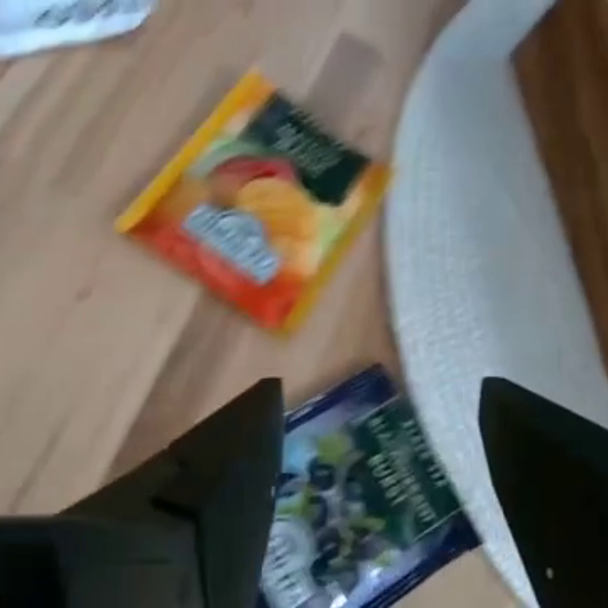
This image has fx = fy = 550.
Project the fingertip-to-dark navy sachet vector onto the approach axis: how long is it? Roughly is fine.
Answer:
2 inches
